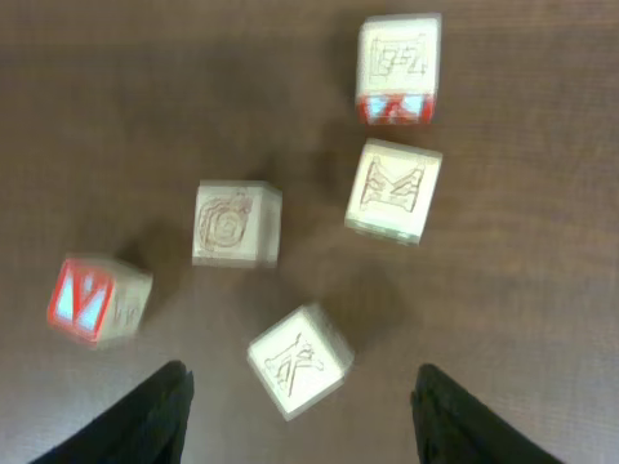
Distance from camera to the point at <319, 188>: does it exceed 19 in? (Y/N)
N

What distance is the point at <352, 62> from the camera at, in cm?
The camera is separated from the point at <352, 62> by 20.4 cm.

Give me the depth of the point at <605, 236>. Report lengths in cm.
The point at <605, 236> sits 17.4 cm from the camera.

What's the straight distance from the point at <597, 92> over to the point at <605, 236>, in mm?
The point at <597, 92> and the point at <605, 236> sit about 62 mm from each other.

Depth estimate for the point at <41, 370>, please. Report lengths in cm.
Along the camera's viewing axis, the point at <41, 370> is 22.5 cm out.

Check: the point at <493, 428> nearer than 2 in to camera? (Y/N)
N

